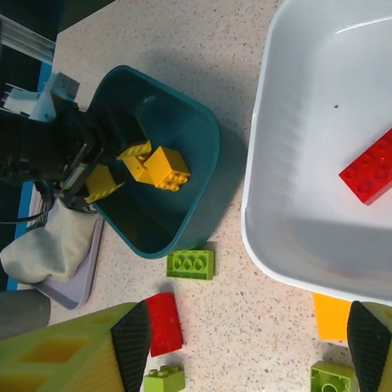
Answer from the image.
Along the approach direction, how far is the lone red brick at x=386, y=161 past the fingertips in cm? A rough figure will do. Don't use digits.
sixteen centimetres

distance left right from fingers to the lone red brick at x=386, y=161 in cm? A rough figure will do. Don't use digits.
eleven centimetres to the right

